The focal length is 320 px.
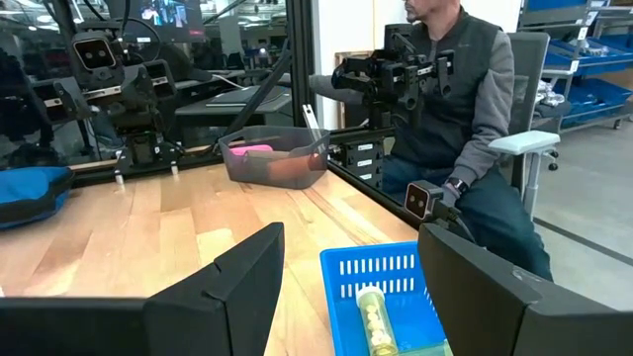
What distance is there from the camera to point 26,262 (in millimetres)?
425

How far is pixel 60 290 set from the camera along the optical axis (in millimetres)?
376

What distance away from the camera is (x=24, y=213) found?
49.2cm

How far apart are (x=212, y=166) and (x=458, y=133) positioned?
0.652 metres

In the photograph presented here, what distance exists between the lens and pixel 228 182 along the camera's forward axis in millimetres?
693

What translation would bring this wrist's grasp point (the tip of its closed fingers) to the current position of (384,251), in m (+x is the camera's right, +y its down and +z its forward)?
(0.059, 0.057, 0.230)

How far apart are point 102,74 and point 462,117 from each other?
0.804 metres

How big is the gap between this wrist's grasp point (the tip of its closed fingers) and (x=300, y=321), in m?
0.256

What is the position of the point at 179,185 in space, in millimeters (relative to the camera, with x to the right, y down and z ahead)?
(-297, 11, 678)

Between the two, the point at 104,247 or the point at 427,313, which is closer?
the point at 427,313

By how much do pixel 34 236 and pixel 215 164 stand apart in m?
0.371

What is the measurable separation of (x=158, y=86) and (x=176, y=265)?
0.322 m

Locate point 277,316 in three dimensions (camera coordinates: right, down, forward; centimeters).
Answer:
(-4.4, 14.4, 33.6)

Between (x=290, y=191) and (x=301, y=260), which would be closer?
(x=301, y=260)

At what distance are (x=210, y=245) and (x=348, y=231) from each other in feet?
0.682

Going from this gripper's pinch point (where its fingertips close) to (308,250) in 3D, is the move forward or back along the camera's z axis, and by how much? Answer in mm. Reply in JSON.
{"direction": "forward", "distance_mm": 344}

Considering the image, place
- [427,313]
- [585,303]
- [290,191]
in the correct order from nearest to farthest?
1. [585,303]
2. [427,313]
3. [290,191]

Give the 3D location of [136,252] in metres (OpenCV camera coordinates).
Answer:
(-0.260, 0.103, 0.453)

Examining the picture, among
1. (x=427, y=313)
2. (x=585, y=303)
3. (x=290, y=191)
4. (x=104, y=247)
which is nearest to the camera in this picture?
(x=585, y=303)

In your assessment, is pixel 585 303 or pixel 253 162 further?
pixel 253 162

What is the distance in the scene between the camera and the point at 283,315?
33.8cm

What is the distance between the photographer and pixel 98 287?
377 mm

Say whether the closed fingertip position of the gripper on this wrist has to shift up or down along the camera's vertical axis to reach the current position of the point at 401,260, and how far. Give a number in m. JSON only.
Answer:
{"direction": "down", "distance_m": 0.067}

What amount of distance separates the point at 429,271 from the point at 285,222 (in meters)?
0.438

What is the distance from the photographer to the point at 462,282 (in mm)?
78

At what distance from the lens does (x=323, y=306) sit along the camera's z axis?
35.1cm

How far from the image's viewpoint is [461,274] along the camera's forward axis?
0.078m
